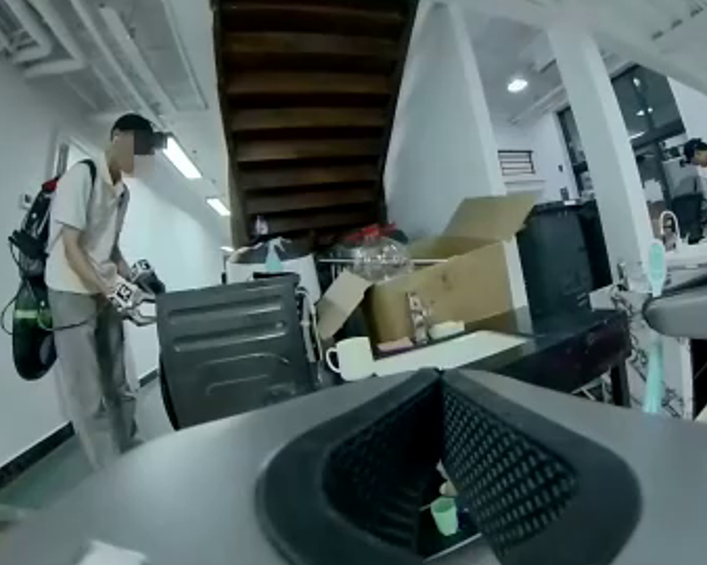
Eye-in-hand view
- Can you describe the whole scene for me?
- This is an indoor space with white walls and a dark staircase overhead. A person wearing a cap, a backpack and gloves stands on the left, near a dark grey chair-like panel. Beside it, a table holds a white mug and an open cardboard box, and another person is partly visible at the far right.
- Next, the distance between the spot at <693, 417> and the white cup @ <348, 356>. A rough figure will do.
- It comes to 146 cm.
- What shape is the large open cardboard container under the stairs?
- It is a rectangular box with its flaps folded open.
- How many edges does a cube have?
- Twelve edges
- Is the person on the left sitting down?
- No, they are standing.
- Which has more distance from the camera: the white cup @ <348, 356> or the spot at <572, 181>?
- The spot at <572, 181> is further.
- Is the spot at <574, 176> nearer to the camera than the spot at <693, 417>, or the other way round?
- Looks like the spot at <693, 417>.
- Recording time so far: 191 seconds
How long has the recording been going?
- 191 seconds
